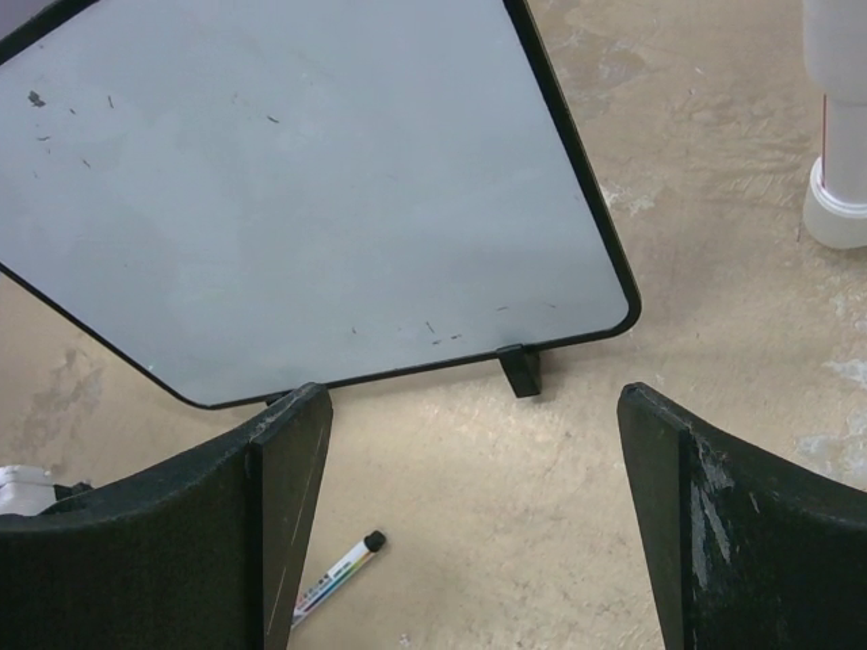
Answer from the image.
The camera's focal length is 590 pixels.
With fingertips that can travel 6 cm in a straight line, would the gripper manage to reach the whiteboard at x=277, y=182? no
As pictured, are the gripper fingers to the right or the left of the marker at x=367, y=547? right
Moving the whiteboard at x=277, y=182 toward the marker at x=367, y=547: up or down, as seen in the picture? down
